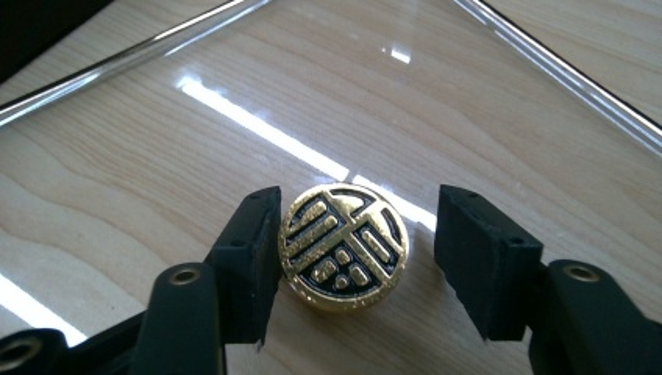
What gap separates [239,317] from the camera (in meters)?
0.067

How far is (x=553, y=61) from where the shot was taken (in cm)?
14.8

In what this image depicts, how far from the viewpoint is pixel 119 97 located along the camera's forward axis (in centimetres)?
14.1

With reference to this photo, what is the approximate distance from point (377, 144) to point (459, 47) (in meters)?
0.066

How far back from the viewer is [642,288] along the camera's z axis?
108 millimetres

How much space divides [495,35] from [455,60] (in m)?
0.026

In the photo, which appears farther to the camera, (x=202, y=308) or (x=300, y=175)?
(x=300, y=175)

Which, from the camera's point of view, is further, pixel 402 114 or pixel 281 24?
pixel 281 24

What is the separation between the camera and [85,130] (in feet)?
0.439

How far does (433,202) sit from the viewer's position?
0.121 metres

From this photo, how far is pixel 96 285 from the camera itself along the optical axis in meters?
0.108

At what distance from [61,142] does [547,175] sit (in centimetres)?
18.6

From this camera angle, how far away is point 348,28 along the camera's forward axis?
15.8cm

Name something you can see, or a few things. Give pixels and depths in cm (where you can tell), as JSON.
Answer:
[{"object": "round gold-and-black knob", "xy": [344, 242], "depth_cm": 8.7}, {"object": "clear lid", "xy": [117, 157]}]

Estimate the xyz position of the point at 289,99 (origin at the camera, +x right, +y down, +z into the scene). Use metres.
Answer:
(-0.017, -0.036, 0.140)

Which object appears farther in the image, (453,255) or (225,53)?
(225,53)

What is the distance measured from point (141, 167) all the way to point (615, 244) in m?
0.170

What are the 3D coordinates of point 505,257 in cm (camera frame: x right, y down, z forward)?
(3.4, 1.3, 6.5)
